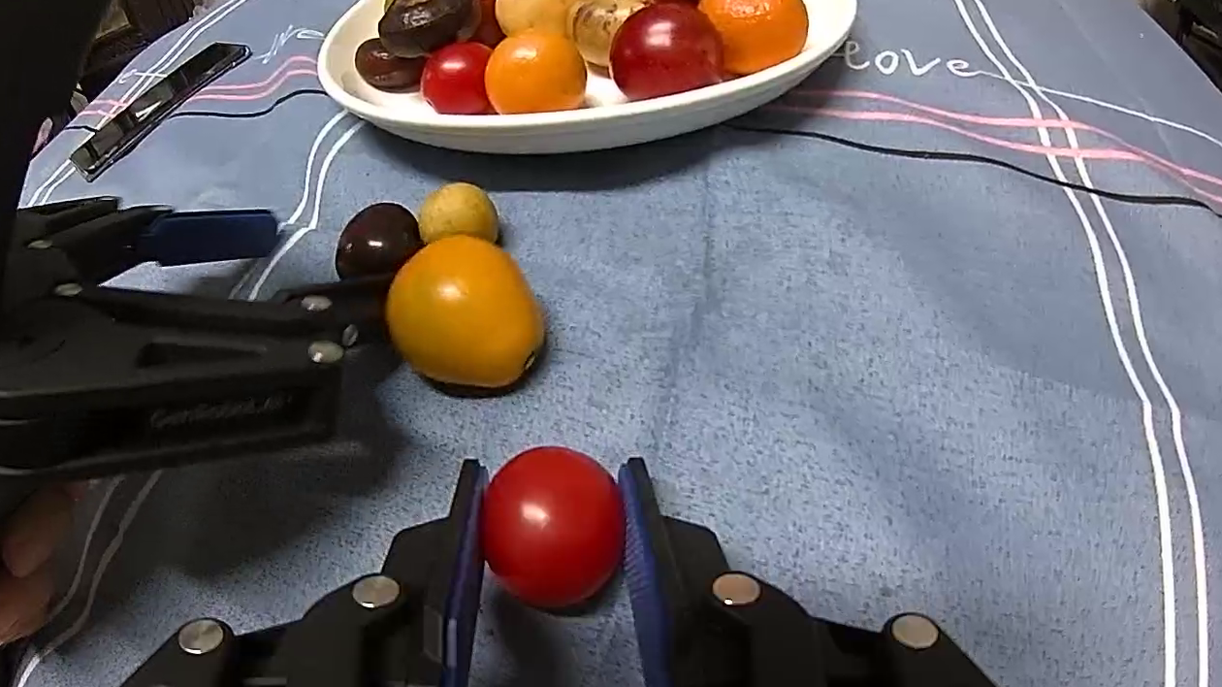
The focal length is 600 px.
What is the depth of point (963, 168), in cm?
17.3
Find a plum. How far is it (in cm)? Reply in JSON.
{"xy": [379, 241], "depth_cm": 17.3}
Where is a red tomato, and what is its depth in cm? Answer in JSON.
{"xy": [554, 527], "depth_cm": 10.1}
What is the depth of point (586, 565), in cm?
10.2
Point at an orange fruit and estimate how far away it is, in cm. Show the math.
Pixel: (465, 309)
Opposite edges: (412, 258), (520, 377)
Apparent size = sqrt((520 - 412)^2 + (377 - 258)^2) = 161 px
Actual size ≈ 4.0 cm
Distance = focal length * actual size / apparent size = 600 * 4.0 / 161 = 14.9 cm
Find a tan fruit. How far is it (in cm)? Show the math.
Pixel: (457, 212)
Opposite edges: (417, 213), (498, 213)
Apparent size = 498 - 417 = 81 px
Actual size ≈ 2.5 cm
Distance = focal length * actual size / apparent size = 600 * 2.5 / 81 = 18.5 cm
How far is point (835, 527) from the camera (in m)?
0.117
